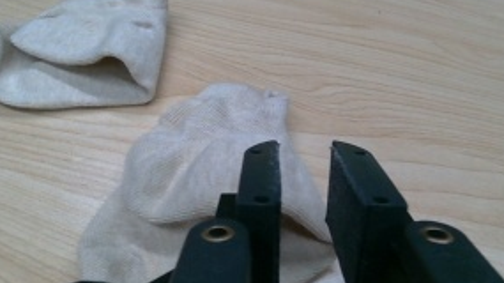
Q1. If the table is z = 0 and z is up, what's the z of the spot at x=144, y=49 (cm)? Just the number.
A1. 1.9

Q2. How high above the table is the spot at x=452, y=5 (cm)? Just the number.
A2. 0.0

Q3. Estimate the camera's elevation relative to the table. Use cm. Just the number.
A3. 13.8

